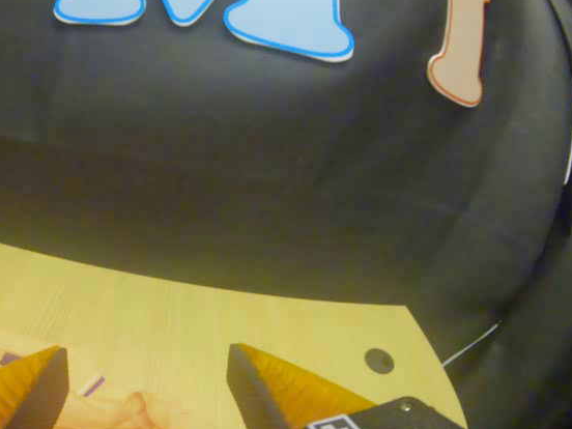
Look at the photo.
<question>Depth of pixel (326, 293) from the viewer? Measure in millimeters.</question>
<answer>approximately 533 mm</answer>
<question>Pixel (181, 113) and pixel (171, 413): which one is nearer to the camera?</question>
<answer>pixel (171, 413)</answer>
<question>Estimate how far from the lens pixel (353, 380) is. Measure in millimeters.</question>
<answer>approximately 377 mm</answer>
